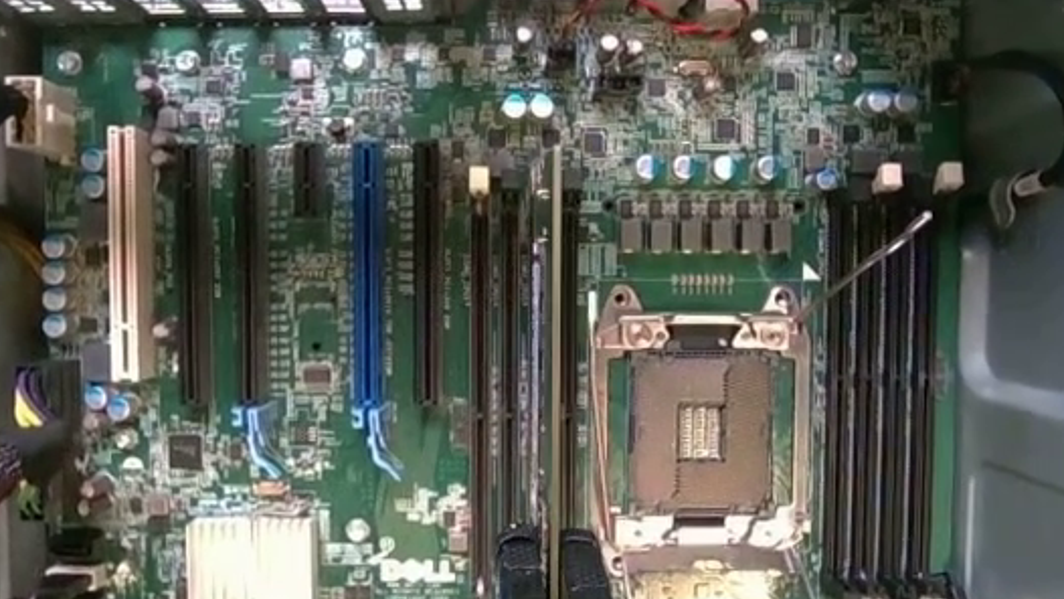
Wider than 10 cm? I mean the open CPU socket.
(A) No
(B) Yes

(A) No

depth of the open CPU socket
(A) 27.8 cm
(B) 19.6 cm

(A) 27.8 cm

